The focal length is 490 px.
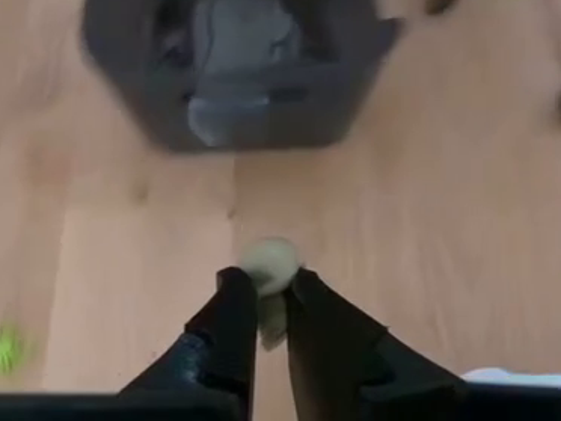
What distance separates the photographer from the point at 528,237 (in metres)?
0.262

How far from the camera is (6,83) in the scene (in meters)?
0.293

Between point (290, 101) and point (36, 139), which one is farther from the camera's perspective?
point (36, 139)

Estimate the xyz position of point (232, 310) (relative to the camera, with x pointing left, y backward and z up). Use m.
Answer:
(0.008, -0.084, -0.017)

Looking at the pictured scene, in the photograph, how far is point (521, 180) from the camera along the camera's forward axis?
27.4 cm

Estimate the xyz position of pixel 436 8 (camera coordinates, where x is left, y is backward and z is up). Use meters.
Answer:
(-0.094, -0.315, 0.124)

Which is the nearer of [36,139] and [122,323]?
[122,323]

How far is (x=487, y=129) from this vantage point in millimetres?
286

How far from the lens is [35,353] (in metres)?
0.232

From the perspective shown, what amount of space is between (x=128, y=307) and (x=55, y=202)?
76 millimetres

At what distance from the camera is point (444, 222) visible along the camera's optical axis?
0.866 feet

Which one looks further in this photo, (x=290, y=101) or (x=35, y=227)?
(x=35, y=227)

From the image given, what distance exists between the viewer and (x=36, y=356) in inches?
9.11

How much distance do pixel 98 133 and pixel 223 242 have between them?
0.337ft

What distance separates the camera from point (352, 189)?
27.0 cm

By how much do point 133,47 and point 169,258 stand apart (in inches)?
4.88

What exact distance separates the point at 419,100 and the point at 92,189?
19.4 centimetres
